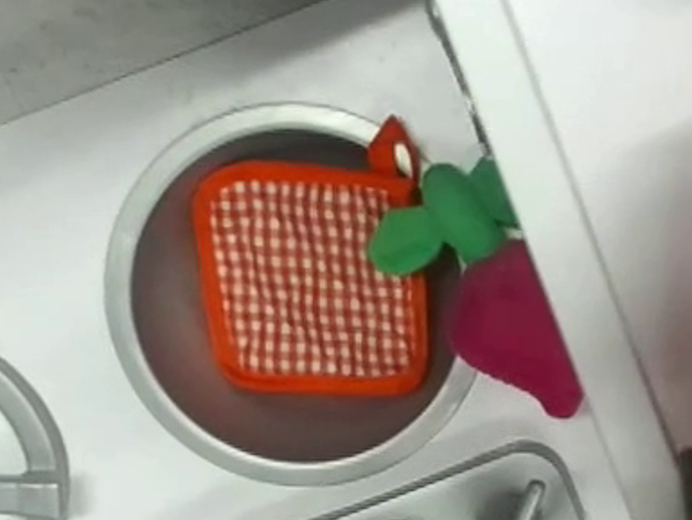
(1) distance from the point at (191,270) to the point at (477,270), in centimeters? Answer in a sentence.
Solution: Taking depth into account, the point at (191,270) and the point at (477,270) are 13.7 centimeters apart.
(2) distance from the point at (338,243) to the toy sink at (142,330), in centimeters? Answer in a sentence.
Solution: Taking depth into account, the point at (338,243) and the toy sink at (142,330) are 9.2 centimeters apart.
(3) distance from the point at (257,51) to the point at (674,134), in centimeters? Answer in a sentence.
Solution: Taking depth into account, the point at (257,51) and the point at (674,134) are 41.3 centimeters apart.
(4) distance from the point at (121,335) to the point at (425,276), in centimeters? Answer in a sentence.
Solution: Taking depth into account, the point at (121,335) and the point at (425,276) are 13.2 centimeters apart.
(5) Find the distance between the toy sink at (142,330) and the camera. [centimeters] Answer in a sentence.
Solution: The distance from the camera to the toy sink at (142,330) is 60.3 centimeters.
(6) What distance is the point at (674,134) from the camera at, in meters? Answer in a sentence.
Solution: The z-distance from the camera to the point at (674,134) is 0.183 meters.
